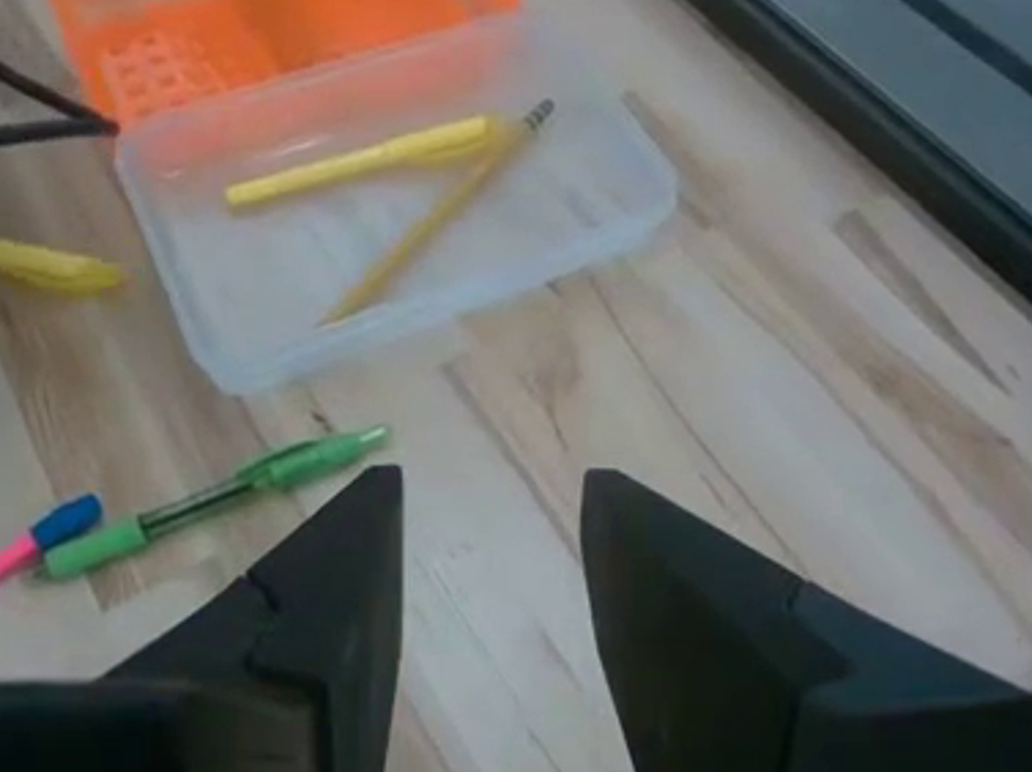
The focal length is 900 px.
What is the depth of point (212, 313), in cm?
37.8
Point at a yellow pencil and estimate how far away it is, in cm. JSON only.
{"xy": [513, 135], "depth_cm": 43.0}
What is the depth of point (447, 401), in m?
0.361
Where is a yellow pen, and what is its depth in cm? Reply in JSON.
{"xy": [453, 138], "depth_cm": 41.9}
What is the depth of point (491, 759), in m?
0.291
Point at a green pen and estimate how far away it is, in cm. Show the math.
Location: (307, 461)
Edges: (45, 567), (387, 428)
Size in pixels = √((387 − 45)² + (567 − 428)²) = 369 px
Actual size ≈ 13.3 cm
Distance from the camera = focal length × actual size / size in pixels = 900 × 13.3 / 369 = 32.4 cm
